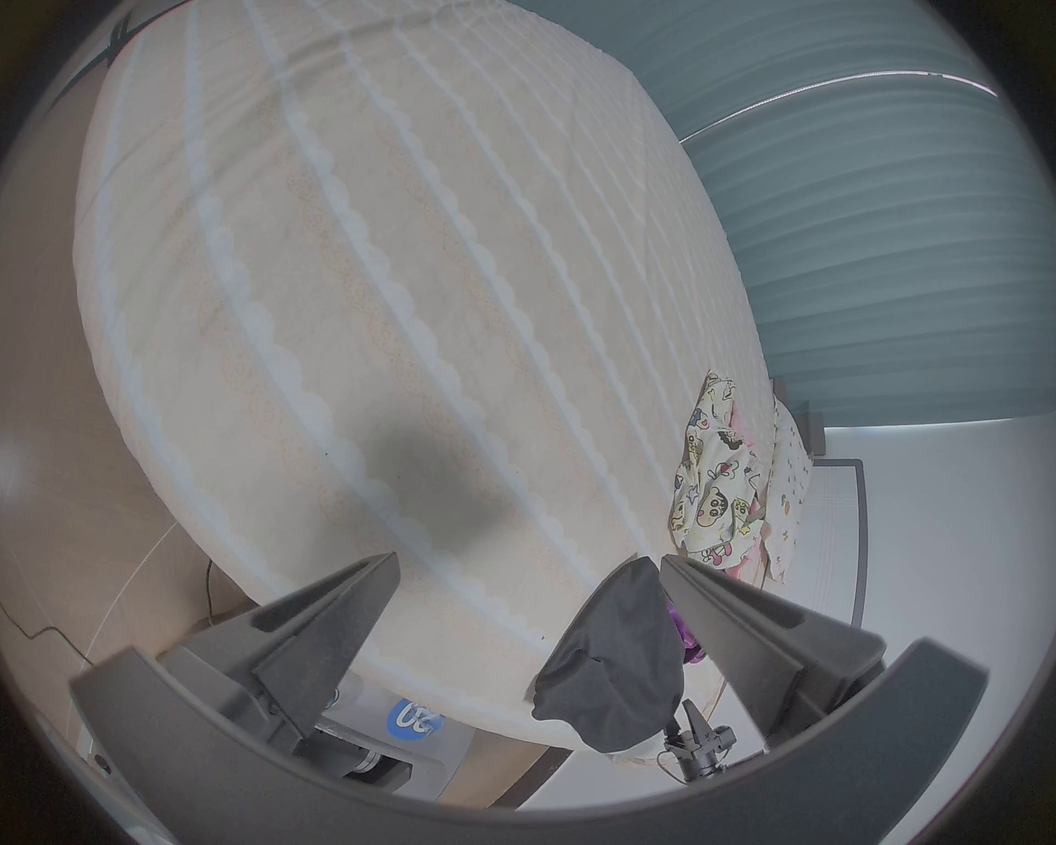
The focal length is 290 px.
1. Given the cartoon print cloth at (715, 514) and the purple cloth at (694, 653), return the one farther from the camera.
the purple cloth
